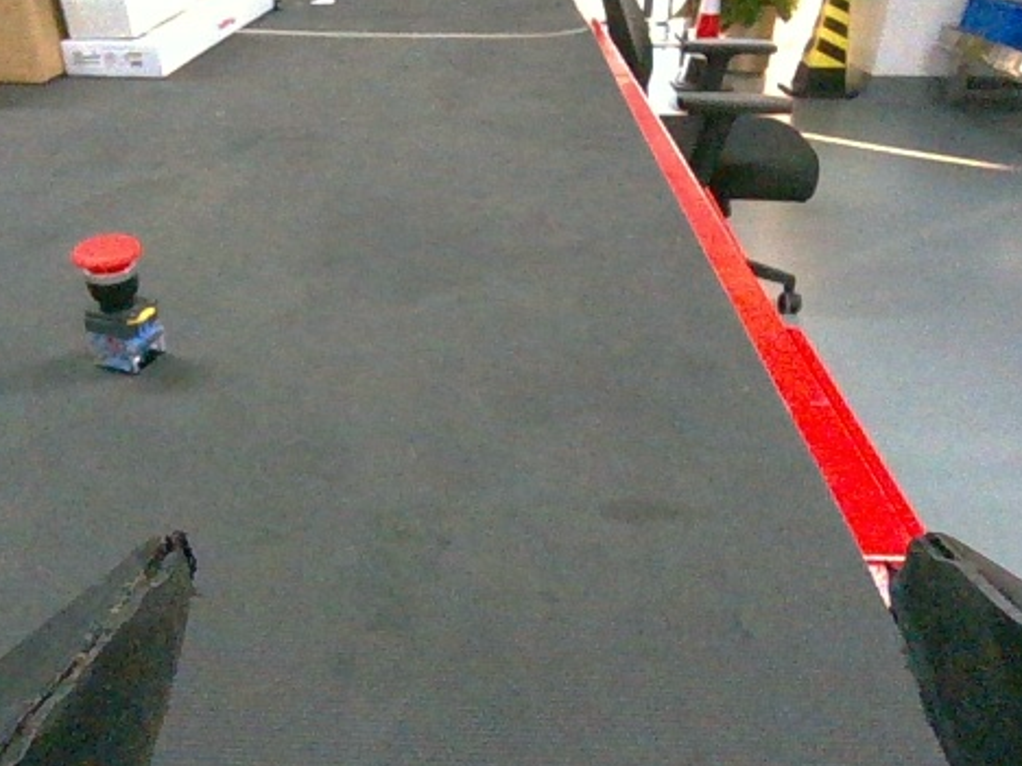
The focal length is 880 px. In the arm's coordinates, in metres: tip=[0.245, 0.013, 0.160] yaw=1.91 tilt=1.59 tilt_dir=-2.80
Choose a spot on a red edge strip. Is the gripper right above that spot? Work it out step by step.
Red edge strip: at (876, 511)
Where the gripper would land: below the image
Offset right in the image ≈ 0.197 m
Offset up in the image ≈ 0.277 m
Image right, in the arm's axes = (cos(yaw), sin(yaw)) = (cos(1.91), sin(1.91)) = (-0.333, 0.943)
Image up, in the arm's axes = (-sin(yaw), cos(yaw)) = (-0.943, -0.333)
Move = offset right × image right + offset up × image up = 0.197 × (-0.333, 0.943) + 0.277 × (-0.943, -0.333) = (-0.327, 0.094) m
Target = tip + move = (0.245, 0.013) + (-0.327, 0.094) = (-0.082, 0.107) m
Distance to move = √((-0.327)² + 0.094²) = 0.340 m
Lined up (within 0.02 m)? 0.340 ≥ 0.02, so no
